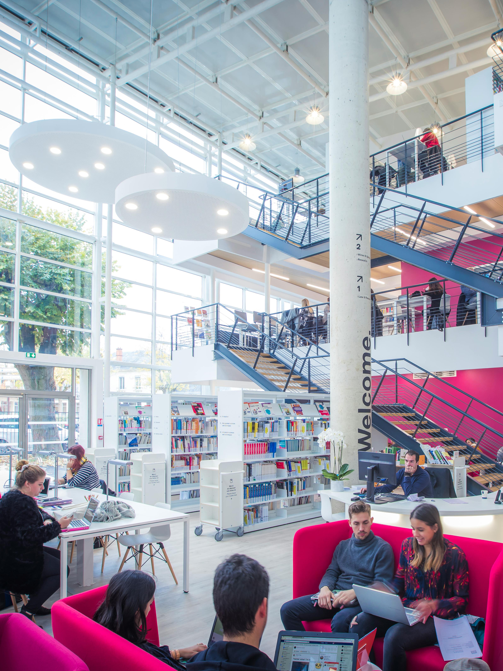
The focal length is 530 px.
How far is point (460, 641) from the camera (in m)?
2.943
